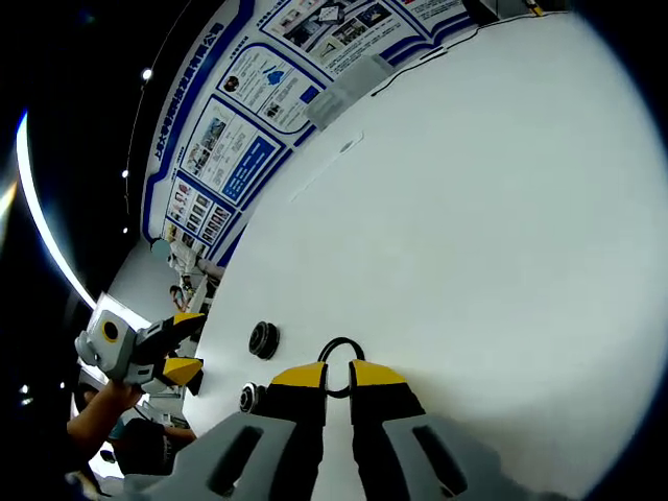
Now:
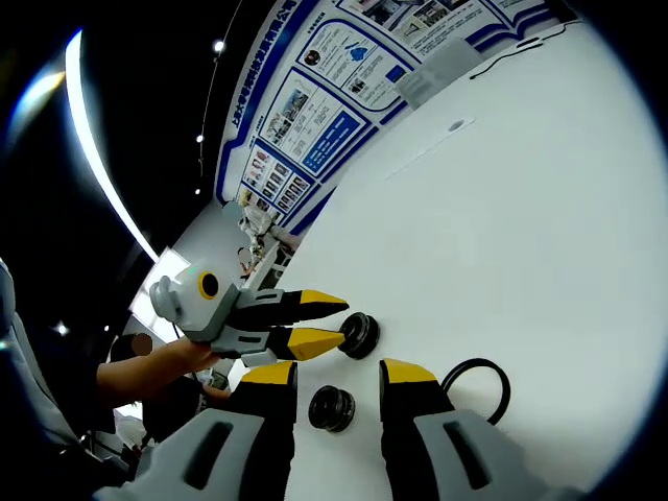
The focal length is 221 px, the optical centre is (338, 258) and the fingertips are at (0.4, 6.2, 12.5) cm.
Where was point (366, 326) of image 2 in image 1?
[266, 331]
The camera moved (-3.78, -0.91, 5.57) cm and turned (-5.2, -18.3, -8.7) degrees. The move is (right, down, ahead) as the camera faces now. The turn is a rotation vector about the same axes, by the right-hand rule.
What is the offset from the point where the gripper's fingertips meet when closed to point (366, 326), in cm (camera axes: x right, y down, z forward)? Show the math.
Same point in image 1: (266, 331)
Lens distortion: too large to triangulate
Depth ≈ 18.6 cm
Right of the camera ≈ 2.5 cm
Down from the camera ≈ 5.9 cm
From the fingertips = (right, down, depth) - fingertips = (2.5, 5.9, 18.6) - (0.4, 6.2, 12.5) = (2.1, -0.3, 6.1) cm
Between the fingers? no
